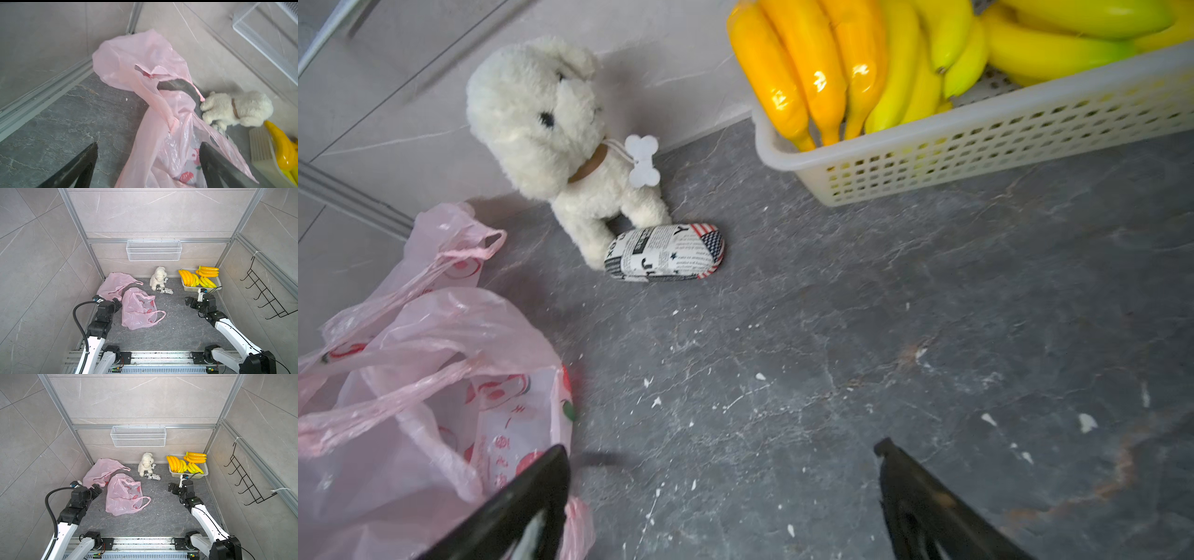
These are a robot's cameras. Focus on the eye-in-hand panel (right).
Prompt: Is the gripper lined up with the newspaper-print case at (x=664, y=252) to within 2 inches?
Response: No

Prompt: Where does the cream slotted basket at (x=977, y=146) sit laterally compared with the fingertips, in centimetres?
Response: About 17.8 centimetres to the right, I think.

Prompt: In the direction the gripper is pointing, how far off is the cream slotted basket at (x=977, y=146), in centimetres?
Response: About 18.3 centimetres.

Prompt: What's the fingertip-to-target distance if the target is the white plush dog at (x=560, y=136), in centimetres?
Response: Close to 29.8 centimetres.

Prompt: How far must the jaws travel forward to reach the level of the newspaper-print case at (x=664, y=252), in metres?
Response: 0.256 metres.

